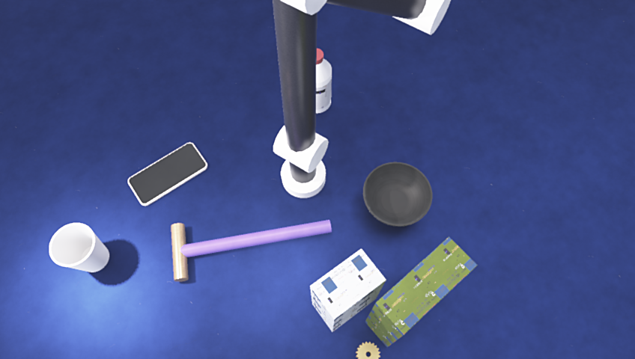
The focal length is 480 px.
How far is it from the bowl at x=397, y=194 over to the spot at x=102, y=19?
A. 84.5 centimetres B. 45.3 centimetres
Answer: A. 84.5 centimetres
Depth to the spot at x=185, y=141, please.
A. 105.8 centimetres B. 181.1 centimetres C. 61.9 centimetres
Answer: A. 105.8 centimetres
Estimate the distance between the camera and the bowl at x=397, y=194.
A. 217.1 centimetres B. 45.9 centimetres C. 99.8 centimetres
Answer: C. 99.8 centimetres
Compare the box at x=347, y=289 with the cup at x=77, y=247: which one is closer to the camera?
A. the cup B. the box
Answer: B. the box
Distance of the spot at x=371, y=212 from camera < 230 centimetres?
A. Yes B. No
Answer: A. Yes
Let me know the depth of the phone at x=167, y=173.
A. 171.1 centimetres B. 101.8 centimetres
Answer: B. 101.8 centimetres
Where along the depth axis is the spot at x=102, y=19, counting from the camera?
A. 264.1 centimetres B. 120.3 centimetres
Answer: B. 120.3 centimetres
